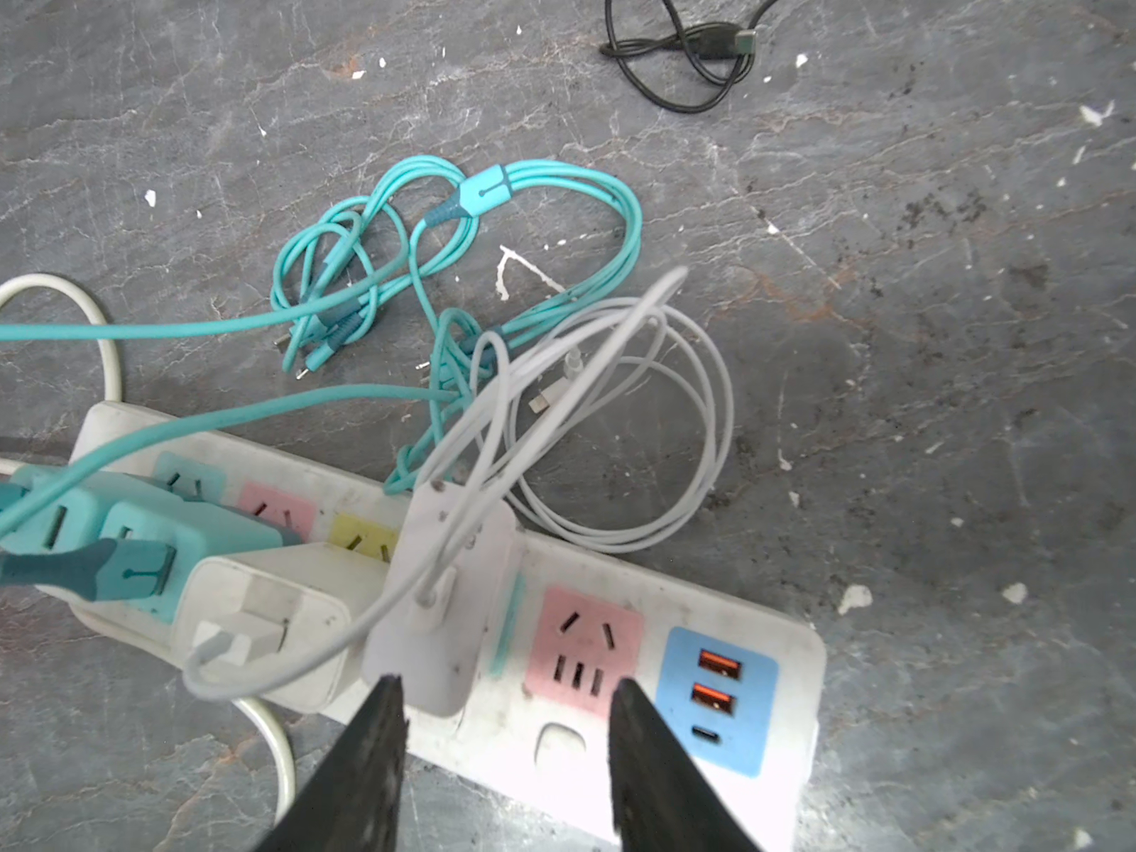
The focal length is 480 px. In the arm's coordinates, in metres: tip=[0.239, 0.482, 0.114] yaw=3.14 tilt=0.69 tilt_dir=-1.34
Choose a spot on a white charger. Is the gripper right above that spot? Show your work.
White charger: pixel (439, 590)
Spot straight below the gripper: (543, 625)
Gap right in the picture ≈ -0.022 m
Gap up in the picture ≈ 0.016 m
Picture right, in the arm's axes = (cos(yaw), sin(yaw)) = (cos(3.14), sin(3.14)) = (-1.000, 0.002)
Picture up, in the arm's axes = (-sin(yaw), cos(yaw)) = (-0.002, -1.000)
Move = gap right * picture right + gap up * picture up = -0.022 * (-1.000, 0.002) + 0.016 * (-0.002, -1.000) = (0.022, -0.016) m
New position = tip + move = (0.239, 0.482) + (0.022, -0.016) = (0.261, 0.466) m
Distance to move = sqrt(0.022^2 + (-0.016)^2) = 0.027 m
Lined up (within 0.02 m)? 0.027 >= 0.02, so no
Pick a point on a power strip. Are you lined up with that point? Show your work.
Power strip: pixel (726, 604)
Spot straight below the gripper: (543, 625)
Gap right in the picture ≈ 0.060 m
Gap up in the picture ≈ 0.007 m
Picture right, in the arm's axes = (cos(yaw), sin(yaw)) = (cos(3.14), sin(3.14)) = (-1.000, 0.002)
Picture up, in the arm's axes = (-sin(yaw), cos(yaw)) = (-0.002, -1.000)
Move = gap right * picture right + gap up * picture up = 0.060 * (-1.000, 0.002) + 0.007 * (-0.002, -1.000) = (-0.060, -0.007) m
New position = tip + move = (0.239, 0.482) + (-0.060, -0.007) = (0.179, 0.475) m
Distance to move = sqrt((-0.060)^2 + (-0.007)^2) = 0.060 m
Lined up (within 0.02 m)? 0.060 >= 0.02, so no
